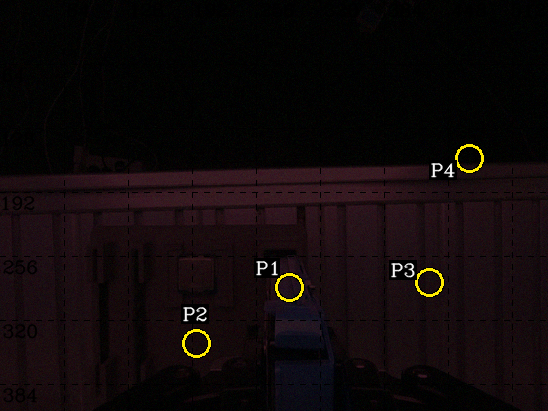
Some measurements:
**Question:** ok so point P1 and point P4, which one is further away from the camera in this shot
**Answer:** I'd go with point P4.

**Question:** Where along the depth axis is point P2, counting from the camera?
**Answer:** Maybe 32.6 centimetres.

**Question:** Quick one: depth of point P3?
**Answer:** Close to 34.1 centimetres.

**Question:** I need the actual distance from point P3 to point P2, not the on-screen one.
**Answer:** That's roughly 23.9 centimetres.

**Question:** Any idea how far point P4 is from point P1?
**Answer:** Approximately 125.2 centimetres.

